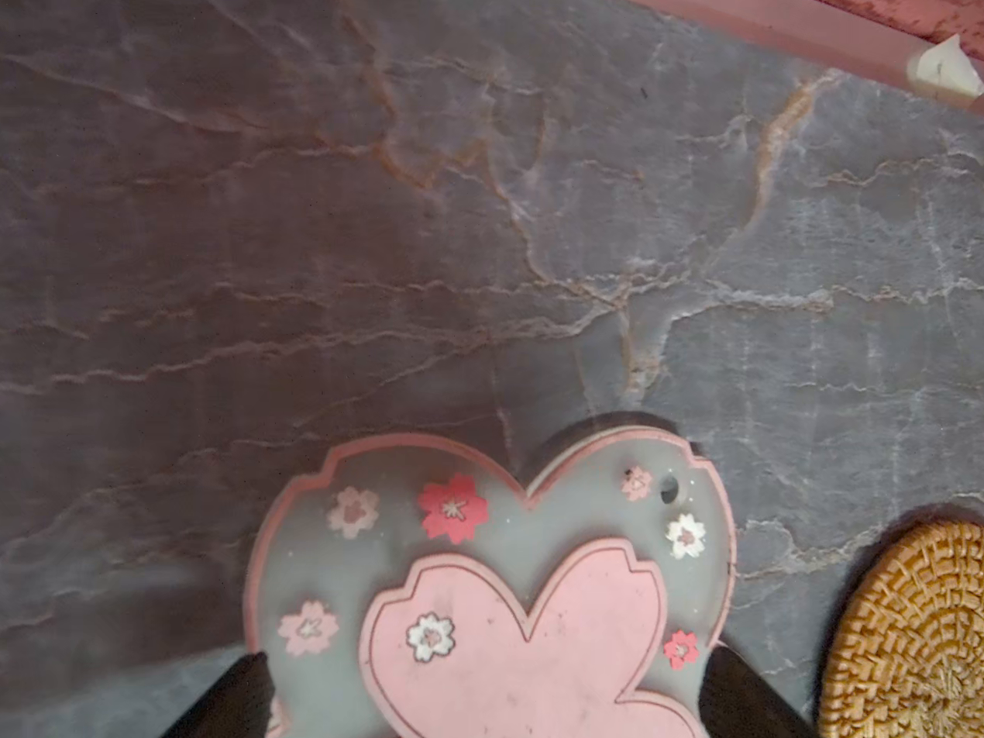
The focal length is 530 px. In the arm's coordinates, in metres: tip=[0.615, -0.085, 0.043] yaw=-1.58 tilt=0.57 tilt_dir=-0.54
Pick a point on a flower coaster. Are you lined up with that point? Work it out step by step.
Flower coaster: at (484, 625)
Where the gripper would land: (446, 624)
Gap right in the image ≈ 0.009 m
Gap up in the image ≈ -0.002 m
Image right, in the arm's axes = (cos(yaw), sin(yaw)) = (cos(-1.58), sin(-1.58)) = (-0.009, -1.000)
Image up, in the arm's axes = (-sin(yaw), cos(yaw)) = (1.000, -0.009)
Move = gap right × image right + gap up × image up = 0.009 × (-0.009, -1.000) + (-0.002) × (1.000, -0.009) = (-0.002, -0.009) m
Target = tip + move = (0.615, -0.085) + (-0.002, -0.009) = (0.613, -0.094) m
Distance to move = √((-0.002)² + (-0.009)²) = 0.009 m
Lined up (within 0.02 m)? 0.009 < 0.02, so yes
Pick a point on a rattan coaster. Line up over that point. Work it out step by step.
Rattan coaster: at (938, 684)
Where the gripper would land: (446, 624)
Gap right in the image ≈ 0.162 m
Gap up in the image ≈ -0.040 m
Image right, in the arm's axes = (cos(yaw), sin(yaw)) = (cos(-1.58), sin(-1.58)) = (-0.009, -1.000)
Image up, in the arm's axes = (-sin(yaw), cos(yaw)) = (1.000, -0.009)
Move = gap right × image right + gap up × image up = 0.162 × (-0.009, -1.000) + (-0.040) × (1.000, -0.009) = (-0.041, -0.162) m
Target = tip + move = (0.615, -0.085) + (-0.041, -0.162) = (0.574, -0.247) m
Distance to move = √((-0.041)² + (-0.162)²) = 0.167 m
Already lined up (within 0.02 m)? 0.167 ≥ 0.02, so no
